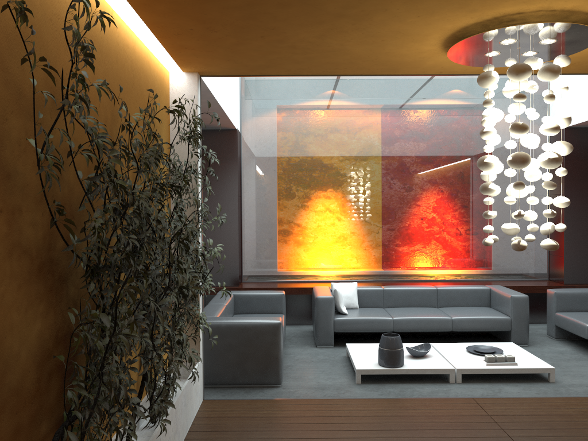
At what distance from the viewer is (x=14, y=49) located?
2.01 meters

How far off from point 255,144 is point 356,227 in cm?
211

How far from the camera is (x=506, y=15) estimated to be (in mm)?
3257

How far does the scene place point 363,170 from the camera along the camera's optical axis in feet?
27.0

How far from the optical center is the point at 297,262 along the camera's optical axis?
8.25m

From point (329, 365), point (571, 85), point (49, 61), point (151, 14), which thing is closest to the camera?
point (49, 61)

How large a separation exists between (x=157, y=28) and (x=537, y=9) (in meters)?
2.46

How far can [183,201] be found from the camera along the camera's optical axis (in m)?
4.15

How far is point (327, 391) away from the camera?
4953 millimetres

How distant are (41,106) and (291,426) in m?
3.07

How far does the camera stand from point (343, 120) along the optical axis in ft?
26.9

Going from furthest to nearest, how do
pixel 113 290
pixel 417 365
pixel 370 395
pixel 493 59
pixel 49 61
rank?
1. pixel 417 365
2. pixel 370 395
3. pixel 493 59
4. pixel 49 61
5. pixel 113 290

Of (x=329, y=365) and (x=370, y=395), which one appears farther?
(x=329, y=365)

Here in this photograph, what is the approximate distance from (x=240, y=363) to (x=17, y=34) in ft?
12.3

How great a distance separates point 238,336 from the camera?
5.04 metres

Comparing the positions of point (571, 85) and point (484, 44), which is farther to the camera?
point (571, 85)

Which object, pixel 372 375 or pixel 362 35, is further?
pixel 372 375

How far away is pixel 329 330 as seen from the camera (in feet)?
21.3

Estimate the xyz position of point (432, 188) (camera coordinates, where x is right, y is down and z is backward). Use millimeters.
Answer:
(2244, -525, -8239)

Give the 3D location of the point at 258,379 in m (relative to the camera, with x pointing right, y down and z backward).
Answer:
(-0.35, 1.58, -5.06)

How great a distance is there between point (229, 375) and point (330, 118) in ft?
15.3

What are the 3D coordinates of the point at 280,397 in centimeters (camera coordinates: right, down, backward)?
(-13, 167, -481)

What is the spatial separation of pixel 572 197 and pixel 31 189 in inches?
306
